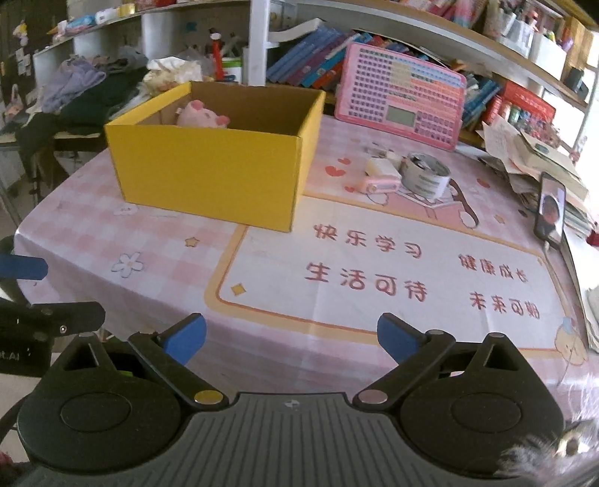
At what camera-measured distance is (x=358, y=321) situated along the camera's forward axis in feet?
0.833

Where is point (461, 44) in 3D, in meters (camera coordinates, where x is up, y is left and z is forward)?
(0.642, -0.536, 0.569)

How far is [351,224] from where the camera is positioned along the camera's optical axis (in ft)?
1.153

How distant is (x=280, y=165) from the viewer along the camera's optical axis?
0.872 feet

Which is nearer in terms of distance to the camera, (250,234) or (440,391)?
(440,391)

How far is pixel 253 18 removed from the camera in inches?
19.89

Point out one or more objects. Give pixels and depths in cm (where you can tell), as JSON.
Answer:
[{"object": "pink plush pig", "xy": [202, 114], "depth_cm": 39.3}, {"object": "pale block", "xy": [380, 166], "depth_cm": 41.7}, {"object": "phone", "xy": [550, 209]}, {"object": "pink toy keyboard", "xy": [400, 97], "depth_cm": 57.6}, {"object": "printed mat", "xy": [374, 277], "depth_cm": 29.3}, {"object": "yellow cardboard box", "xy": [209, 172], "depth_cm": 28.6}]

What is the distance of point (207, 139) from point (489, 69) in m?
0.919

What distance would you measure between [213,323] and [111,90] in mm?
670

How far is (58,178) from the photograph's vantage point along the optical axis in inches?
22.85

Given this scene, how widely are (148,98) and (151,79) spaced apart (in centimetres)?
6.9

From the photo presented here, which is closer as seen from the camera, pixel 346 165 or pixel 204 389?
pixel 204 389

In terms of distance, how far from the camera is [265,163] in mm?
266

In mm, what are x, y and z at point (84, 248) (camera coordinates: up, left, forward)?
(1, 258, 281)

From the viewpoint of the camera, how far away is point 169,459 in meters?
0.035

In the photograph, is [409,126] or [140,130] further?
[409,126]

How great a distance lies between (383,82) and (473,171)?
0.306 m

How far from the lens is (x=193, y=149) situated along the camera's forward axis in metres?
0.268
